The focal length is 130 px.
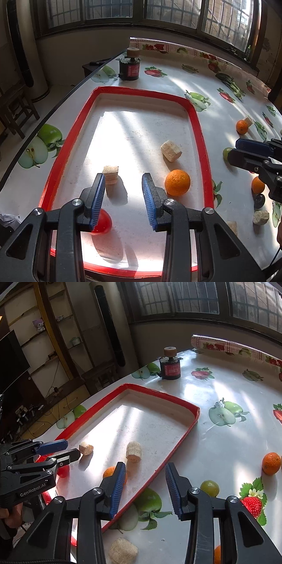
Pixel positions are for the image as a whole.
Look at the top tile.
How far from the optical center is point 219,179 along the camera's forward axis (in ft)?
0.641

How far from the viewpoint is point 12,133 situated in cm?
100.9

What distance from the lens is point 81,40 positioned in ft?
3.613

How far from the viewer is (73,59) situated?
4.213 feet

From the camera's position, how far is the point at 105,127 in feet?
0.747

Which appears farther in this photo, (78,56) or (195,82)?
(78,56)

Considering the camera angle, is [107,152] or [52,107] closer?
[107,152]

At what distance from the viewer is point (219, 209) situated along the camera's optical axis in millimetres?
163

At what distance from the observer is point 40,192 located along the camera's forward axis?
138mm

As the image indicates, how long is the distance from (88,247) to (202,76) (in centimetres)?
61.6

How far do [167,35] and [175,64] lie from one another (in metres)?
0.847

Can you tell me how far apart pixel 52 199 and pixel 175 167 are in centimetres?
18.0

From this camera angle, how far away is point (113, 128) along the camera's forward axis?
0.750 feet

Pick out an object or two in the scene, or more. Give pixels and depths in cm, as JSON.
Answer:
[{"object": "red tomato", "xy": [103, 223], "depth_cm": 11.6}]

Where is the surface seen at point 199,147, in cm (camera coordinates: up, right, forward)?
(-1.0, 9.9, 21.0)

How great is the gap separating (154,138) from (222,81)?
495 mm

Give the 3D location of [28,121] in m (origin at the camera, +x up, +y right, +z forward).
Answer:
(0.240, -1.317, 1.150)

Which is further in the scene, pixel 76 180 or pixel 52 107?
pixel 52 107
